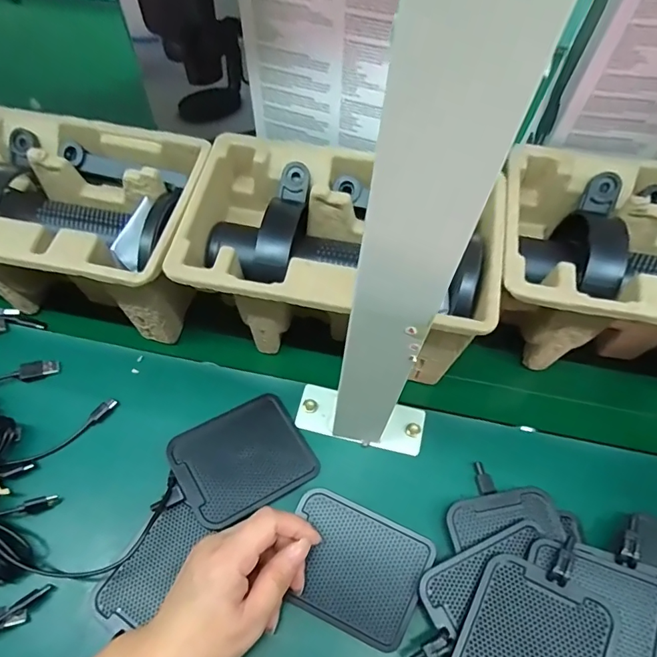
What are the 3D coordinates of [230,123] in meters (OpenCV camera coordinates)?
(-0.111, -0.217, 0.544)

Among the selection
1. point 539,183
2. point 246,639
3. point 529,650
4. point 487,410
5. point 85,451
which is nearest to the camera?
point 246,639

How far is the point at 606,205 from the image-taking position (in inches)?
15.16

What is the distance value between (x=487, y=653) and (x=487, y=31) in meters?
0.317

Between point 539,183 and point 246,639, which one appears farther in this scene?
point 539,183

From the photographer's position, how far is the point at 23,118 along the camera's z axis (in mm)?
404

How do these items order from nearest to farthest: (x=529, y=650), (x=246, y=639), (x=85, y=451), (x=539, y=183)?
1. (x=246, y=639)
2. (x=529, y=650)
3. (x=85, y=451)
4. (x=539, y=183)

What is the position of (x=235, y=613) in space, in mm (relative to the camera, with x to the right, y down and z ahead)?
(-53, 162, 241)

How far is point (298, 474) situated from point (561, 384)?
0.263m

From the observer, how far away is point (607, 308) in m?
0.324

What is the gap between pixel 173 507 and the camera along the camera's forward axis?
12.71 inches

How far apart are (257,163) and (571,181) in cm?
23.9

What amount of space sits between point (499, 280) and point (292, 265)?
13.8cm

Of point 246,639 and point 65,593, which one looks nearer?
point 246,639

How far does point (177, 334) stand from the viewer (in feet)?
1.349

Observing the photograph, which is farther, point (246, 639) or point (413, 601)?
point (413, 601)

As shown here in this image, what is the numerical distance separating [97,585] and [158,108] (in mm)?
469

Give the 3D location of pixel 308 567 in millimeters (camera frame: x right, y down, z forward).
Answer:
(-14, 169, 307)

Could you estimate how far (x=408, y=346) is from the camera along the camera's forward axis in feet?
0.790

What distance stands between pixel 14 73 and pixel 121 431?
29.99 inches

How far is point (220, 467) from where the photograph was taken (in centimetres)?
34.0

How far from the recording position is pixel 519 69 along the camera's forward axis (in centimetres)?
12.9

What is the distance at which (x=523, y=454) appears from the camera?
1.215ft
